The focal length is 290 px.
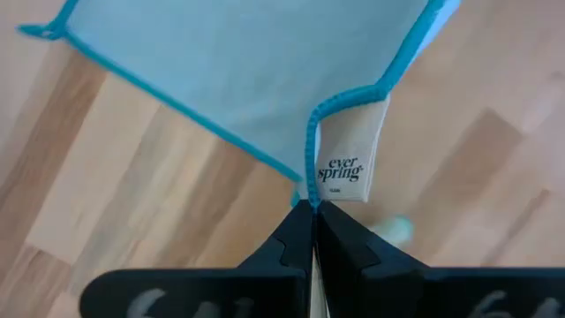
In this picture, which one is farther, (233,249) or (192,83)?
(233,249)

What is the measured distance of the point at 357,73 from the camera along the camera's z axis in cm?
21.9

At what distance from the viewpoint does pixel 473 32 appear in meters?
0.22

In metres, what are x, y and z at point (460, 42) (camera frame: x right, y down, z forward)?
(0.135, -0.092, 0.218)

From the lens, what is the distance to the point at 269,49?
213 millimetres

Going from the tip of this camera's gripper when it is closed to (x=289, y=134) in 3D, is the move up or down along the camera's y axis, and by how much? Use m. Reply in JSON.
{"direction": "up", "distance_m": 0.041}

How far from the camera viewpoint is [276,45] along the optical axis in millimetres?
213

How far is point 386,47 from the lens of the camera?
21.6 centimetres

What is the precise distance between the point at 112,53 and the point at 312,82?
5.91 inches

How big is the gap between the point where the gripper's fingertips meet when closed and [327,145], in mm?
26

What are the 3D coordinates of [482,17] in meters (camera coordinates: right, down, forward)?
(0.150, -0.110, 0.214)

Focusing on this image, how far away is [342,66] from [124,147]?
181 millimetres

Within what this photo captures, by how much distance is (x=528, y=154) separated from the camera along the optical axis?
23.9cm

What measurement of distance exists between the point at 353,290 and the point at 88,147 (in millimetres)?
236

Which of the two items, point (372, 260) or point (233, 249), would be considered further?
point (233, 249)

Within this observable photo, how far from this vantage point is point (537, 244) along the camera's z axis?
25.8 cm

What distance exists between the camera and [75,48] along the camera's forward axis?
207mm

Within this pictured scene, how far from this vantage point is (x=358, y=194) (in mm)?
103

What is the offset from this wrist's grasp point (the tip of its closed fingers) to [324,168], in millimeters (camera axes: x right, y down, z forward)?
(5, -17, 1)

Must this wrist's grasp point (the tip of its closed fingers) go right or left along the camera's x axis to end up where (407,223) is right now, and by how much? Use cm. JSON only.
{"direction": "right", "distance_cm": 8.4}

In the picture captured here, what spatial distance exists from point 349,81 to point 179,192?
162mm

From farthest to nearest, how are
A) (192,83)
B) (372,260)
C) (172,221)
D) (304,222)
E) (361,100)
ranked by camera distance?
1. (172,221)
2. (192,83)
3. (361,100)
4. (304,222)
5. (372,260)

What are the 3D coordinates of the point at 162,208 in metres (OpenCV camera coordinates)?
(-0.101, 0.039, 0.236)

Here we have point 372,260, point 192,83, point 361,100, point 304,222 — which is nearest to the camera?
point 372,260

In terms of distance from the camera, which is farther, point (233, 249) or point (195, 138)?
point (233, 249)

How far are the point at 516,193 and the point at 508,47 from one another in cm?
12.3

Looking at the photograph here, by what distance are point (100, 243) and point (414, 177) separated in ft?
0.89
